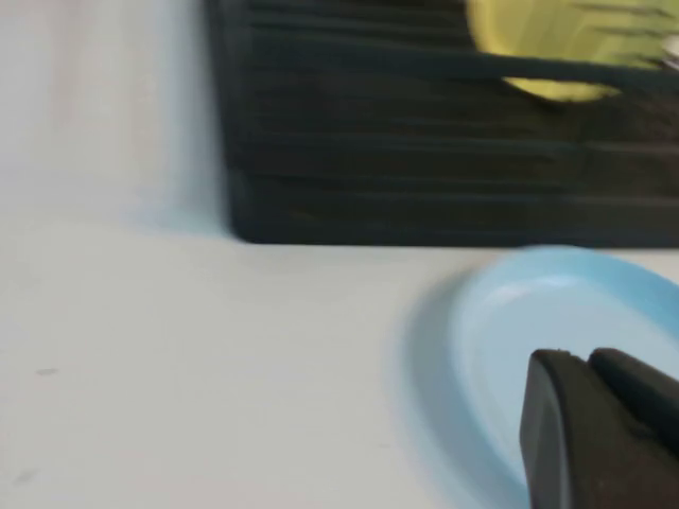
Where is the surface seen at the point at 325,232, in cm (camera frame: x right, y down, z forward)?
(-0.5, -1.9, 39.5)

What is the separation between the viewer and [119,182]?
408 mm

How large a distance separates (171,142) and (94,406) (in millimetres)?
202

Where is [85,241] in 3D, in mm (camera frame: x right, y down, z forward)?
(-142, -13, 372)

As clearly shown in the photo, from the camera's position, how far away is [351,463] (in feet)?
0.984

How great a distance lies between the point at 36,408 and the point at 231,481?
97mm

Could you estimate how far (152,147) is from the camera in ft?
1.422

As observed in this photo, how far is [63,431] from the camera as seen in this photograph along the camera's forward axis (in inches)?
11.56

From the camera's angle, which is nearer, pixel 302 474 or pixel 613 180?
pixel 302 474

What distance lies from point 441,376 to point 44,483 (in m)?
0.195

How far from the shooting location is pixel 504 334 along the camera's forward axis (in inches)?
14.41

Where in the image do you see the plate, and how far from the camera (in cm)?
[552,308], 38.6 cm

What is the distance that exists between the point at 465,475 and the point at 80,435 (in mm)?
178

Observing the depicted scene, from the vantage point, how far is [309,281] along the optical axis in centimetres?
37.5

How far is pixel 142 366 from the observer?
1.056 feet

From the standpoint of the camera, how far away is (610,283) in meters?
0.402
